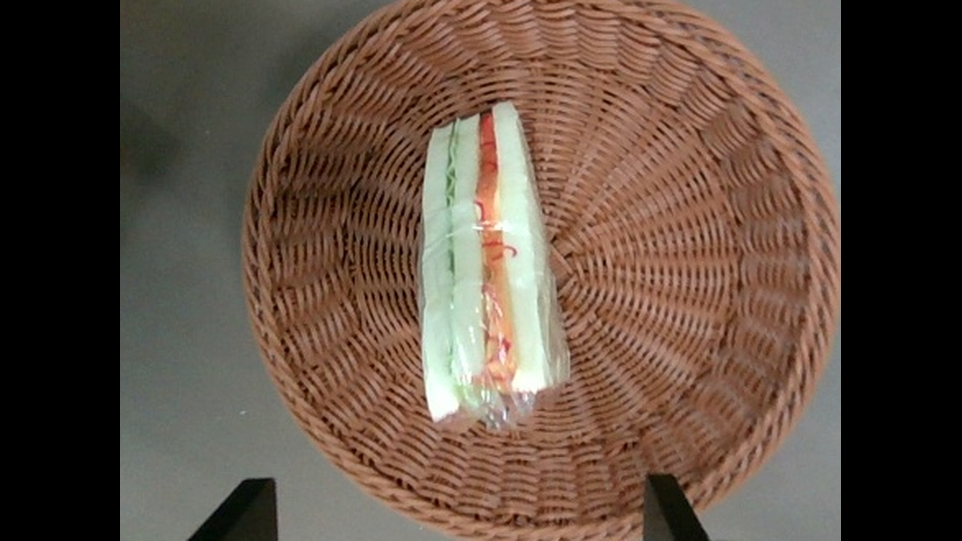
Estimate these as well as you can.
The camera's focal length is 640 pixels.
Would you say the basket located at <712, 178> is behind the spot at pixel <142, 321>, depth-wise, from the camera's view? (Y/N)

N

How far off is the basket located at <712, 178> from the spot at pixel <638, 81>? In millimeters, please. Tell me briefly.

I'd say 65 mm.

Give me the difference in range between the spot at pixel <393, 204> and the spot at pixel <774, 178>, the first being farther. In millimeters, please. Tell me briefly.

I'd say 71 mm.

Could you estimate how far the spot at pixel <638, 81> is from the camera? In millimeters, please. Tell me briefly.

The camera is 316 mm from the spot at pixel <638, 81>.

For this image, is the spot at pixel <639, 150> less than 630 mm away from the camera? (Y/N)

Y

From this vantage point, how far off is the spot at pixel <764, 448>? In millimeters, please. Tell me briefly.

About 306 mm.

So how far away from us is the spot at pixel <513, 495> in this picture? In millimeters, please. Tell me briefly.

362 mm or so.

